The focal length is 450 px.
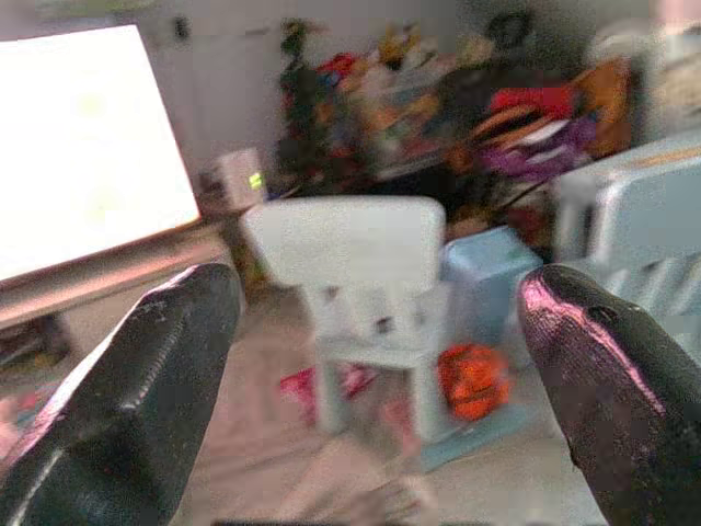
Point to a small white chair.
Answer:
[356,258]

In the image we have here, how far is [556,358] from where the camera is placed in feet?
0.271

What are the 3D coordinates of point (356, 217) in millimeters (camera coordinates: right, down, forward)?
(5, -80, 795)

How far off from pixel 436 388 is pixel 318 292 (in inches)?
13.26

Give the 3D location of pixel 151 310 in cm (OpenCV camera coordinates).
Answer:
(-3.3, 0.8, 7.2)

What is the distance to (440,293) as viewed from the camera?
3.484 feet

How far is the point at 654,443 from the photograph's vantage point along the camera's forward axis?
60mm

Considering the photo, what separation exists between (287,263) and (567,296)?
31.71 inches

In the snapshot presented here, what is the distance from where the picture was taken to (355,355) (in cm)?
94.3

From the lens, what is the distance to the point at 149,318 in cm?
7.0

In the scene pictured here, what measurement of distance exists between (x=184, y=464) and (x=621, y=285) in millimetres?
894

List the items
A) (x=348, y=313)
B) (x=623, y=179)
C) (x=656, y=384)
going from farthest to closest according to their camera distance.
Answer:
(x=348, y=313), (x=623, y=179), (x=656, y=384)

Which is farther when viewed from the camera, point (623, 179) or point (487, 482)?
point (487, 482)

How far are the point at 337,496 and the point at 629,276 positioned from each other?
0.720 metres

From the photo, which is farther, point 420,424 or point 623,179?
point 420,424

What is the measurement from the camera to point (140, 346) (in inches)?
2.57

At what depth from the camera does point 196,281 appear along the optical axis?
0.082 metres

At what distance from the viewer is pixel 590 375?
0.074 meters
